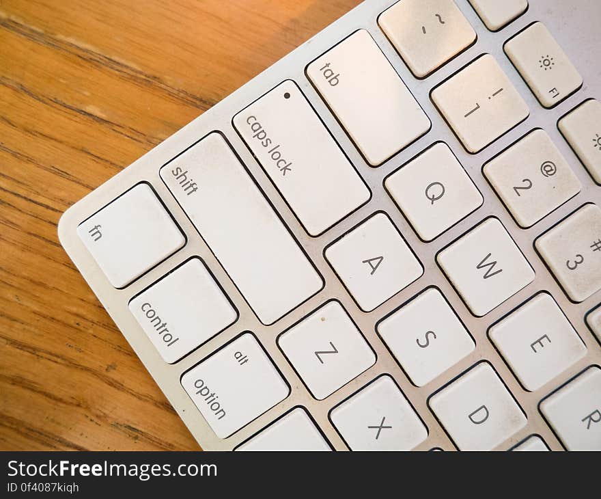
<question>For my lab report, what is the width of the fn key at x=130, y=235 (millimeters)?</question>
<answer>16 millimeters</answer>
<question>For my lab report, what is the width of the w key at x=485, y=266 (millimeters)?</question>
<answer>16 millimeters</answer>
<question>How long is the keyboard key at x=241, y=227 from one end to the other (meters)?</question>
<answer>0.040 meters</answer>
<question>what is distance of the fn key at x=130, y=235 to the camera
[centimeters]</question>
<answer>16.6 centimeters</answer>
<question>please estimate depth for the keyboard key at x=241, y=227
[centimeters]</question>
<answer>16.5 centimeters</answer>
